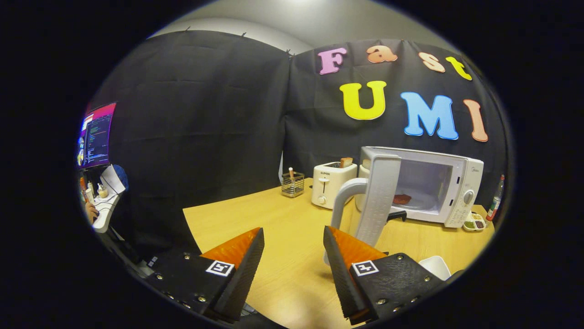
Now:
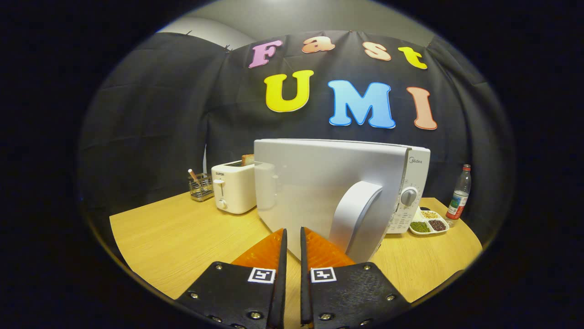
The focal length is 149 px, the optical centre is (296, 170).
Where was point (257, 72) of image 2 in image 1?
[329, 79]
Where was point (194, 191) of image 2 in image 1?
[286, 187]
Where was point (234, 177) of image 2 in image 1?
[340, 177]
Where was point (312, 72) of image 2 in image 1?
[385, 83]
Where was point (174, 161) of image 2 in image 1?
[253, 159]
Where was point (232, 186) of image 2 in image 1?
[335, 185]
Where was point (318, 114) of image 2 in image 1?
[393, 123]
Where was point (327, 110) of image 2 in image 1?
[402, 120]
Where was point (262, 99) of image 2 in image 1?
[340, 106]
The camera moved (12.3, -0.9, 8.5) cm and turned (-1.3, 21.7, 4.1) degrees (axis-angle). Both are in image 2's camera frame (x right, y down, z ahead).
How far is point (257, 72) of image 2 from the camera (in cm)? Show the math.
Same point in image 1: (329, 79)
Lens distortion: too large to triangulate
Depth ≈ 78.1 cm
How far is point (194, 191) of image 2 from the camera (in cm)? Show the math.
Same point in image 1: (286, 187)
Lens distortion: too large to triangulate
Depth ≈ 46.0 cm
